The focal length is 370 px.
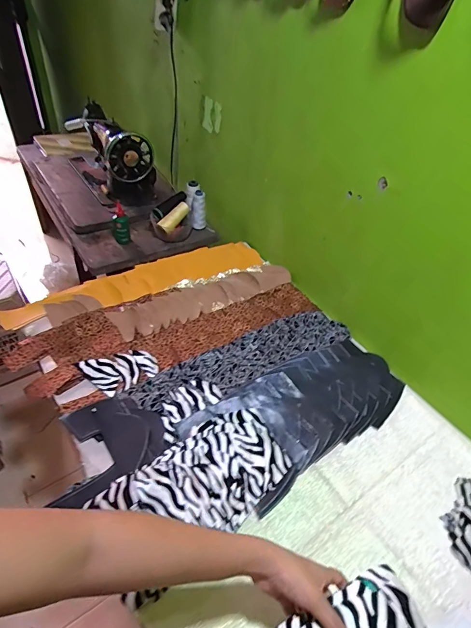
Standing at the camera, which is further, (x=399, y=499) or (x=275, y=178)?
(x=275, y=178)

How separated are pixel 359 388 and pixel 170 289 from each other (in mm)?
486

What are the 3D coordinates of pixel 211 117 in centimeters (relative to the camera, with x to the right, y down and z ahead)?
(-7.2, -57.6, 109.5)

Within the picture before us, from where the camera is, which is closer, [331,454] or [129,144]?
[331,454]

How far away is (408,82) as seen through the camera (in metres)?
0.580

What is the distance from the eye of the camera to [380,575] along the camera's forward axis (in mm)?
444

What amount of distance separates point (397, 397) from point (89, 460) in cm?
58.5

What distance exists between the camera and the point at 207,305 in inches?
34.88

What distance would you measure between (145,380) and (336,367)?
0.382 meters

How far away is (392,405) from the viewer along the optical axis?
0.726 metres

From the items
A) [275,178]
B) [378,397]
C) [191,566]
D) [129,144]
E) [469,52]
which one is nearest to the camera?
[191,566]

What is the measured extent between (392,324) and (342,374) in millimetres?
145

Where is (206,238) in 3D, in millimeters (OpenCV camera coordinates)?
(-90, -233, 1145)

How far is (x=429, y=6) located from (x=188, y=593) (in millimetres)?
854

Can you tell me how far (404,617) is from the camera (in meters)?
0.401

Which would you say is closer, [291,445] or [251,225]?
[291,445]

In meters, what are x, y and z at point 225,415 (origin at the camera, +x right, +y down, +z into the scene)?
(-0.017, 0.178, 0.653)

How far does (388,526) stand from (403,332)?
0.354 metres

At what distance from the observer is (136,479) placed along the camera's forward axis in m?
0.563

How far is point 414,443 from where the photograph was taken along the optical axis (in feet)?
2.243

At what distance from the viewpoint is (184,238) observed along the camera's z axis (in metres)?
1.101

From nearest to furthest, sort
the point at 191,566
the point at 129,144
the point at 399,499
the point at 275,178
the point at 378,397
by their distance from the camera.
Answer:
the point at 191,566
the point at 399,499
the point at 378,397
the point at 275,178
the point at 129,144

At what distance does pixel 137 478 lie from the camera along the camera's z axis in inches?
22.16
